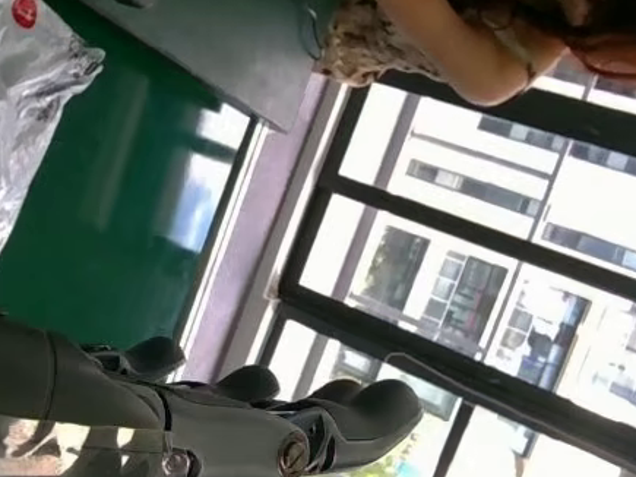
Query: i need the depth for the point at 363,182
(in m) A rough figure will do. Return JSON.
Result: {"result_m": 2.35}
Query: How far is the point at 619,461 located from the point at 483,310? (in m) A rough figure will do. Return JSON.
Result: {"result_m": 0.58}
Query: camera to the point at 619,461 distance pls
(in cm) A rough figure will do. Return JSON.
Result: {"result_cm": 199}
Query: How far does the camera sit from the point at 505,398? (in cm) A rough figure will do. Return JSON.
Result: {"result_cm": 213}
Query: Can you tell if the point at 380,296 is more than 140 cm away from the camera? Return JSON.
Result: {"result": true}
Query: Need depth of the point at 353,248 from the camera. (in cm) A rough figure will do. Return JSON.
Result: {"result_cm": 237}
